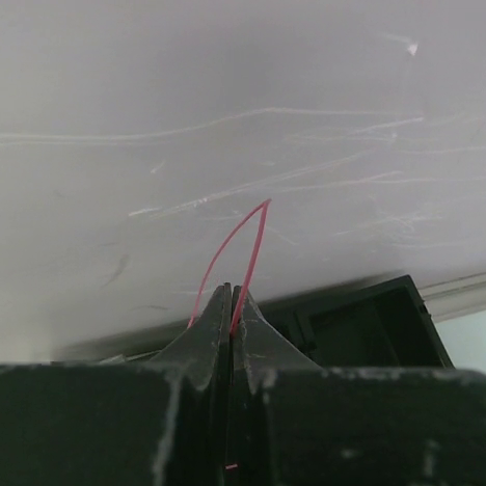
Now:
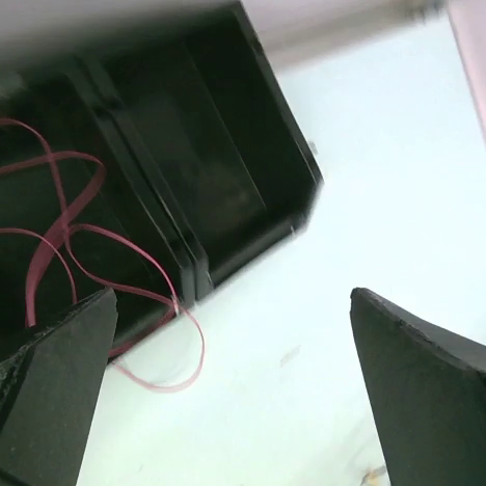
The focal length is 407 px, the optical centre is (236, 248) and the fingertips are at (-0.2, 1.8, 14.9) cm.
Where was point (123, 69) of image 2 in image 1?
[322, 321]
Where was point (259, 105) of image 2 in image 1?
[422, 347]
